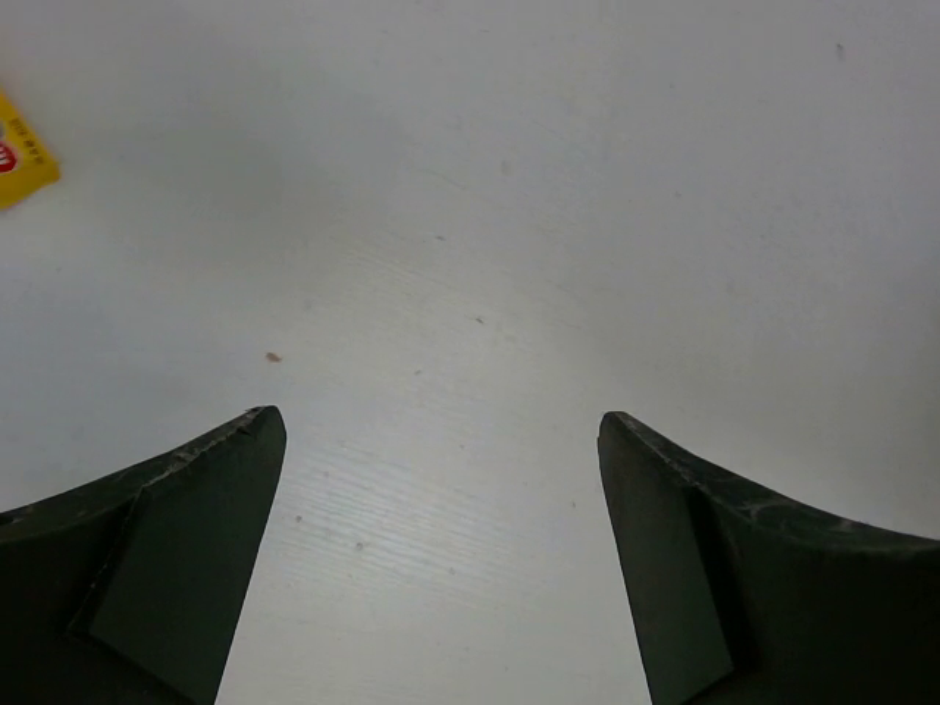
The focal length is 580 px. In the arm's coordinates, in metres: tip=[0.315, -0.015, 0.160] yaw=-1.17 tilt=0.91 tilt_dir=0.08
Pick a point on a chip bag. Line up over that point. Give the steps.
Chip bag: pixel (27, 165)
Spot straight below the gripper: (340, 383)
Gap right in the image ≈ -0.124 m
Gap up in the image ≈ 0.089 m
Image right, in the arm's axes = (cos(yaw), sin(yaw)) = (cos(-1.17), sin(-1.17)) = (0.390, -0.921)
Image up, in the arm's axes = (-sin(yaw), cos(yaw)) = (0.921, 0.390)
Move = gap right * image right + gap up * image up = -0.124 * (0.390, -0.921) + 0.089 * (0.921, 0.390) = (0.034, 0.149) m
Target = tip + move = (0.315, -0.015) + (0.034, 0.149) = (0.349, 0.134) m
Length of the move = sqrt(0.034^2 + 0.149^2) = 0.153 m
Already lined up (within 0.02 m)? 0.153 >= 0.02, so no
